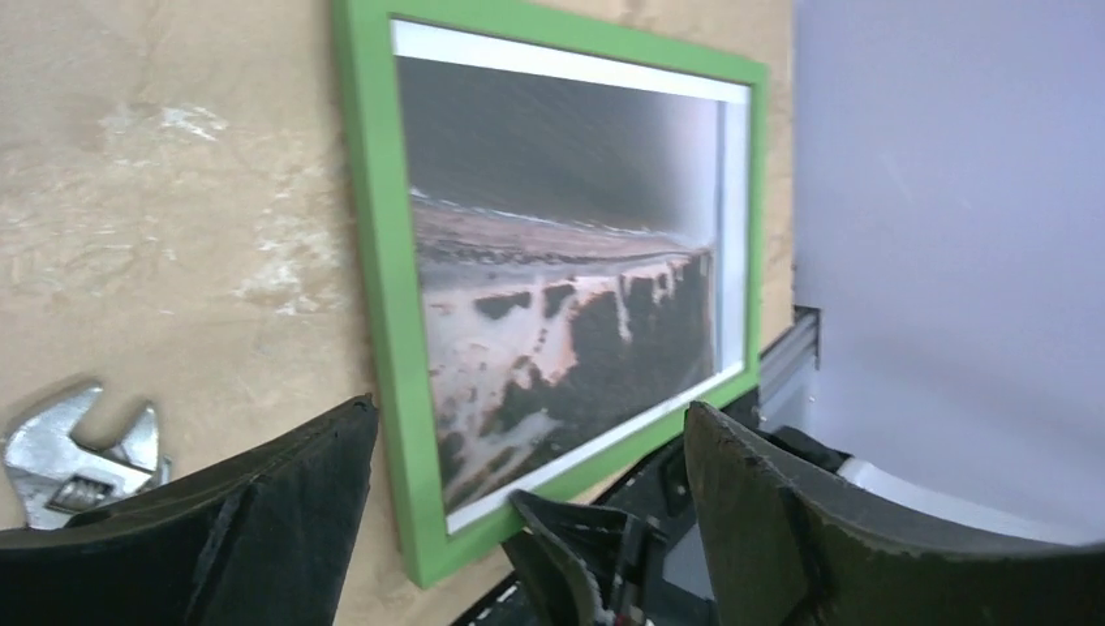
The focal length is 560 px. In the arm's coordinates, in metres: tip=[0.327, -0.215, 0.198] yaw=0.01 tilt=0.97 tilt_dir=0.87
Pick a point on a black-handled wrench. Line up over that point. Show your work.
Black-handled wrench: pixel (78, 457)
Going straight down, the gripper lands at: (281, 318)
Error right in the image ≈ -0.084 m
Error up in the image ≈ -0.045 m
Image right, in the arm's axes = (cos(yaw), sin(yaw)) = (cos(0.01), sin(0.01)) = (1.000, 0.010)
Image up, in the arm's axes = (-sin(yaw), cos(yaw)) = (-0.010, 1.000)
Move = error right × image right + error up × image up = -0.084 × (1.000, 0.010) + (-0.045) × (-0.010, 1.000) = (-0.084, -0.046) m
New position = tip + move = (0.327, -0.215) + (-0.084, -0.046) = (0.243, -0.261) m
Length of the move = √((-0.084)² + (-0.046)²) = 0.096 m
Lined up before the move (within 0.02 m)? 0.096 ≥ 0.02, so no
